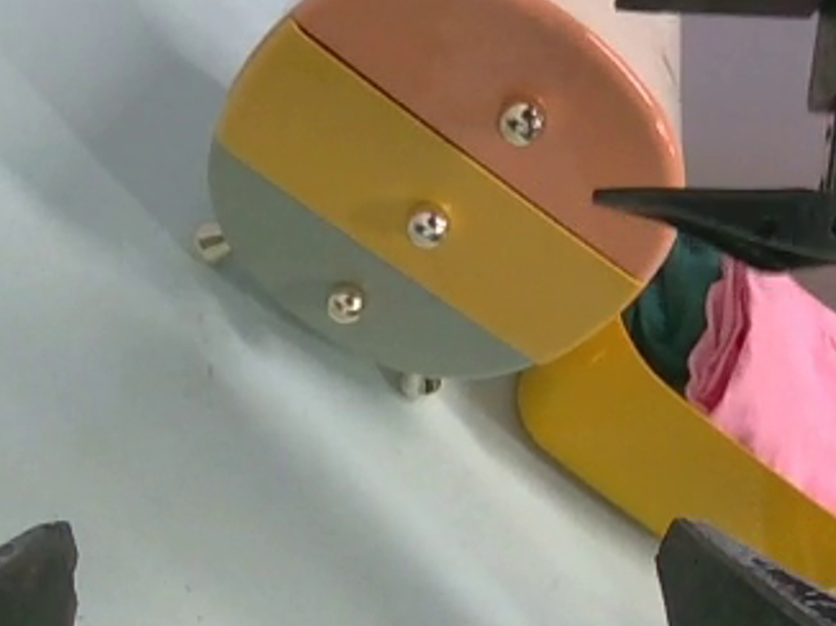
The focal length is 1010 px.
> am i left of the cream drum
yep
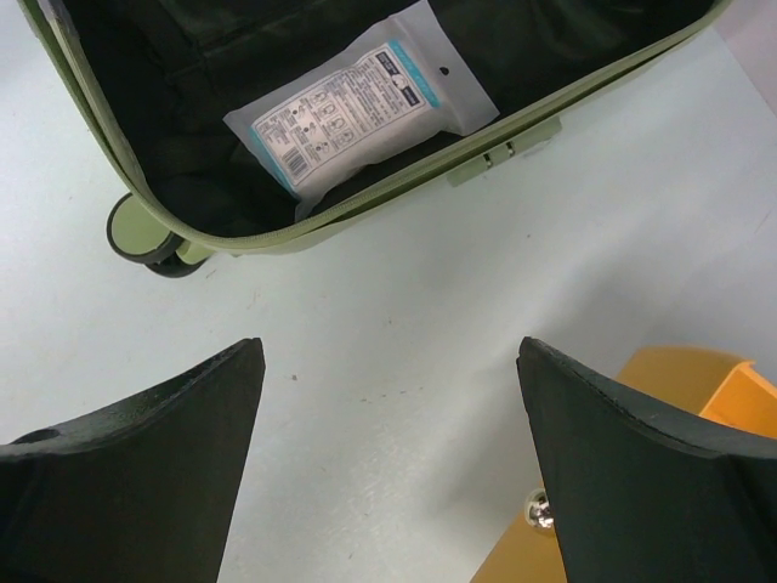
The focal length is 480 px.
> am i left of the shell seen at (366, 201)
nope
